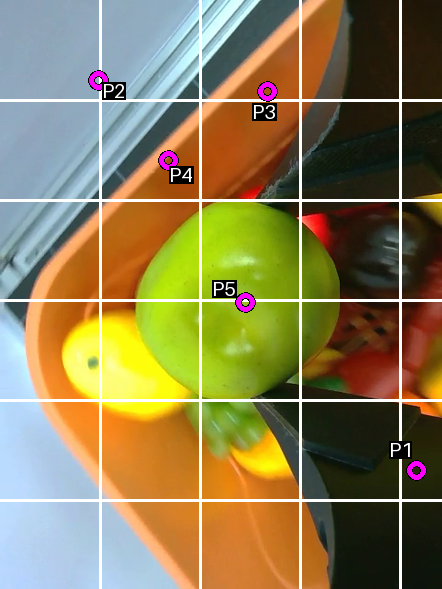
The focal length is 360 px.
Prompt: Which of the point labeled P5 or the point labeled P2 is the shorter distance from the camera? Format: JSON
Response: {"estimate": "point labeled P5"}

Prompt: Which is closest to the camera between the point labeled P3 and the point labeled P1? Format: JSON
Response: {"estimate": "point labeled P1"}

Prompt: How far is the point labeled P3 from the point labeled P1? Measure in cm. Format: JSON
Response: {"estimate_cm": 17.7}

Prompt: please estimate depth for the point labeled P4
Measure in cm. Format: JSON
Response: {"estimate_cm": 17.4}

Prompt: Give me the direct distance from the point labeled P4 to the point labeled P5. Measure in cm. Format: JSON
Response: {"estimate_cm": 9.9}

